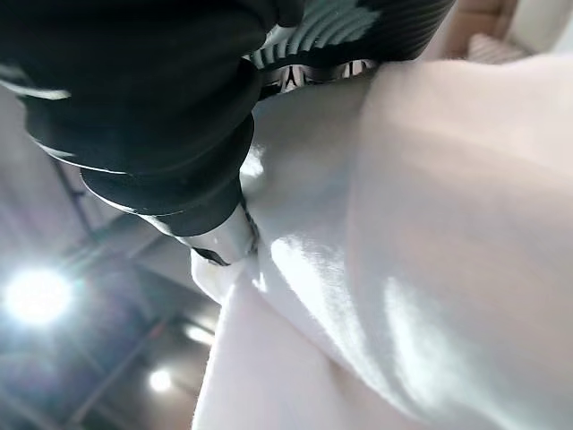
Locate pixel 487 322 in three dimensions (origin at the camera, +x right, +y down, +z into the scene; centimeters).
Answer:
(5.2, 2.3, 6.9)

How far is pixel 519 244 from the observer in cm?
6.9

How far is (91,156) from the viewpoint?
5.2 centimetres

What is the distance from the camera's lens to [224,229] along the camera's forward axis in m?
0.082

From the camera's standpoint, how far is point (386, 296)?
0.277ft

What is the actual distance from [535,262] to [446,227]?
20 millimetres

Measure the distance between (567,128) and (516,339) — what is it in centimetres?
5.3

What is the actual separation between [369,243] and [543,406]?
0.180 ft

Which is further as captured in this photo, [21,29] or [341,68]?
[341,68]

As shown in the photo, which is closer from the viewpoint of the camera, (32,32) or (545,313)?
(32,32)

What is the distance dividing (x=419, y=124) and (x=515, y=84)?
2.7 centimetres

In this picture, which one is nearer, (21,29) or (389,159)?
(21,29)

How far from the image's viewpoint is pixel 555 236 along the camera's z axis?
6.4 centimetres

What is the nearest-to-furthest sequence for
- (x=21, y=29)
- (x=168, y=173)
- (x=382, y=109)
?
1. (x=21, y=29)
2. (x=168, y=173)
3. (x=382, y=109)

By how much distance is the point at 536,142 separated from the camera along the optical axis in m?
0.071

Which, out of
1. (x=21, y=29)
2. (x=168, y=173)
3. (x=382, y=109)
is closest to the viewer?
(x=21, y=29)

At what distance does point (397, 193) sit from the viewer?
0.082m

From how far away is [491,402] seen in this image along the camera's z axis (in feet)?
0.243

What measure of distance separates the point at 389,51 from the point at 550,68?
0.137 ft

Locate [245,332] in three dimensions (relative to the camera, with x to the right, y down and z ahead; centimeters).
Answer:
(-1.0, 3.6, 9.7)

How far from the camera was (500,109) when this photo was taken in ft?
0.248

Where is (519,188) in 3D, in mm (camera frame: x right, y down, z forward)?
(61, -10, 71)
